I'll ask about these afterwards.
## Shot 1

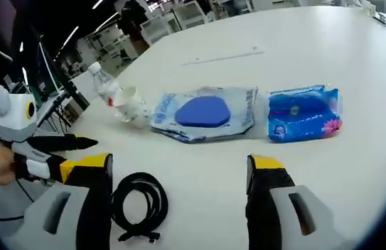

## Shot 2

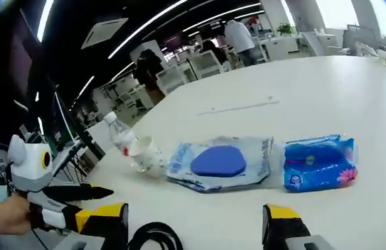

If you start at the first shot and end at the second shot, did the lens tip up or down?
up
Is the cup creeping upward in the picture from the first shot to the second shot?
no
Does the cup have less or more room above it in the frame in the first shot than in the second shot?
less
